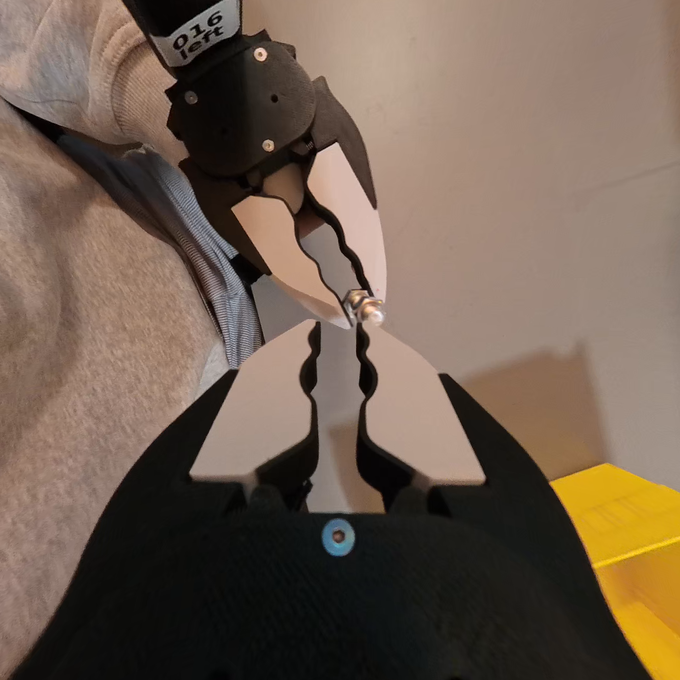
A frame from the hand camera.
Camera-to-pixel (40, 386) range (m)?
0.195 m

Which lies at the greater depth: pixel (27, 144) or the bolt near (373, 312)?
pixel (27, 144)

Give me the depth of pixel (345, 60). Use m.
0.266 m

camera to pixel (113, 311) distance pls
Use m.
0.246 m

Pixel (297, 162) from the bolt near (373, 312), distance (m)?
0.099 m

